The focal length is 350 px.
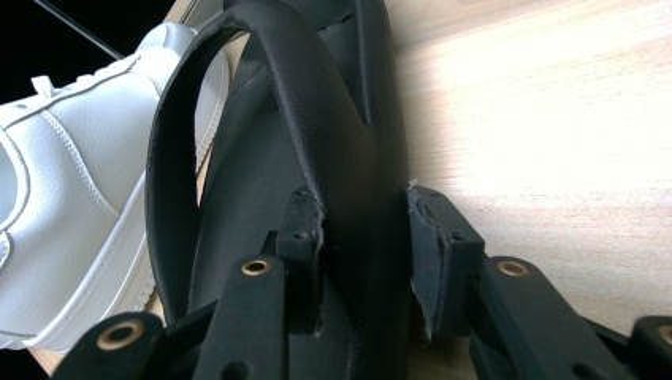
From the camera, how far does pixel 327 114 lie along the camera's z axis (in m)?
0.09

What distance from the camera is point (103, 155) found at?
0.662 ft

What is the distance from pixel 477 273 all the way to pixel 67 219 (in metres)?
0.20

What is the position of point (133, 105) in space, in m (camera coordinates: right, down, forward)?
(-0.133, -0.056, 0.226)

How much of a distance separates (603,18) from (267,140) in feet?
0.51

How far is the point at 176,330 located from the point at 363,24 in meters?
0.12

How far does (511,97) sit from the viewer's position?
5.00 inches

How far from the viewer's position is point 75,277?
0.18 metres

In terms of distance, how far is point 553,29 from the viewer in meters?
0.13

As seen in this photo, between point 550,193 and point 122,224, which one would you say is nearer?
point 550,193

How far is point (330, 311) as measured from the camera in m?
0.08

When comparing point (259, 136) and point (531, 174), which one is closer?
point (531, 174)

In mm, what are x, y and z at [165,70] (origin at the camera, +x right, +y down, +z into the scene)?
(-126, -88, 254)

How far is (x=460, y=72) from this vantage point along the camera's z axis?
0.15 meters

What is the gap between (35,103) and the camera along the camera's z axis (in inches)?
7.67

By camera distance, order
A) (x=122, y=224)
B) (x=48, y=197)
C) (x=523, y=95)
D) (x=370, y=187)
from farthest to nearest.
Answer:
(x=122, y=224) → (x=48, y=197) → (x=523, y=95) → (x=370, y=187)

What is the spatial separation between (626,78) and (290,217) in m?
0.11

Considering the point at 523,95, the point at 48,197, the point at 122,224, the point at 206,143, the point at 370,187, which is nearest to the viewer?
the point at 370,187

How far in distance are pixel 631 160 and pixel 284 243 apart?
9.8 centimetres

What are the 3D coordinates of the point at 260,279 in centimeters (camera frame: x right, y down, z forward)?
(-1.4, 1.7, 6.5)

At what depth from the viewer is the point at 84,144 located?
19.6 centimetres
